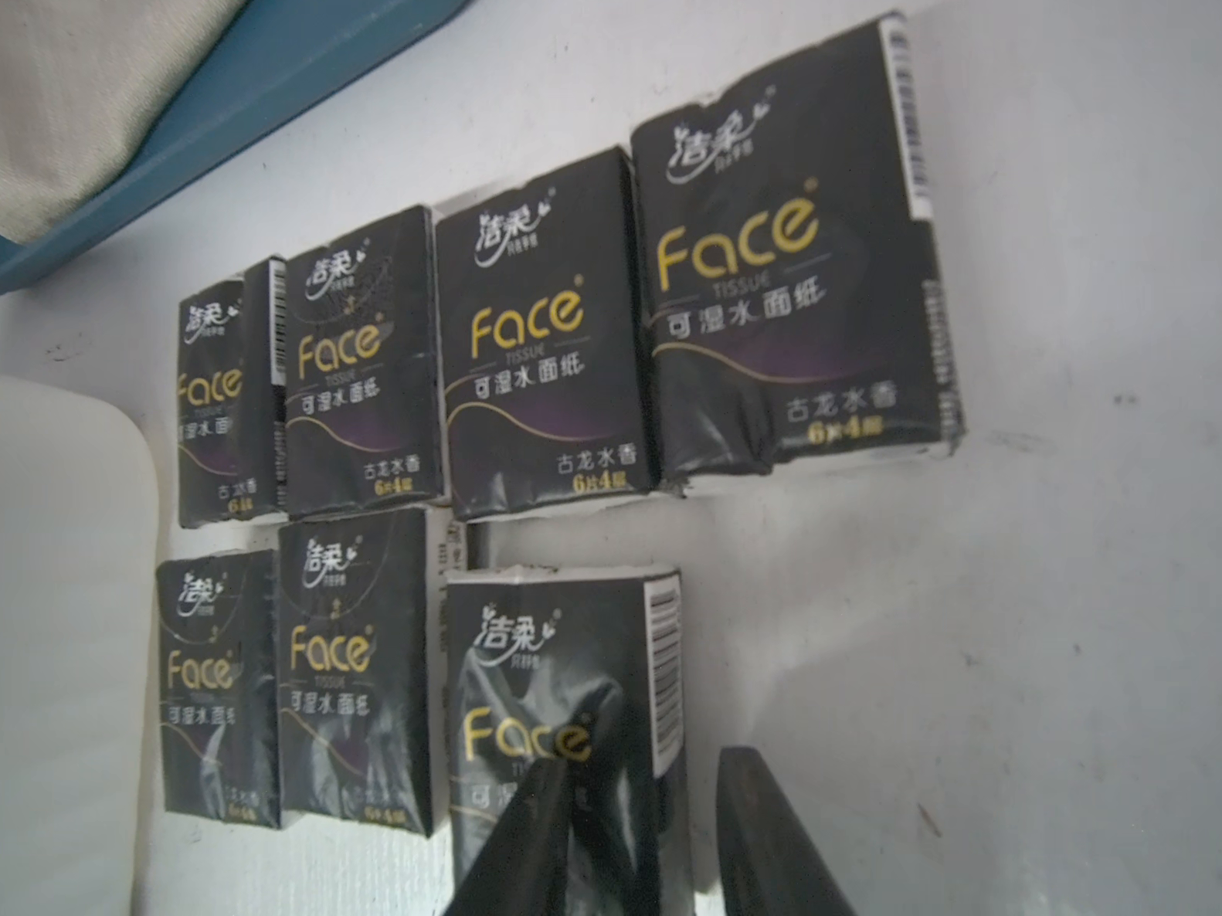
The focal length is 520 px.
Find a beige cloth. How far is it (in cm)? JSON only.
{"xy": [71, 64], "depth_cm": 18.8}
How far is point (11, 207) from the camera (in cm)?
18.9
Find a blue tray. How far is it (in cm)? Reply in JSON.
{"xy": [272, 35], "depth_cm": 16.2}
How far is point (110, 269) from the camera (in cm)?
20.0
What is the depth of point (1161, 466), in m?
0.08
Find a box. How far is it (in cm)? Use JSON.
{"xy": [786, 209], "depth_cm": 8.1}
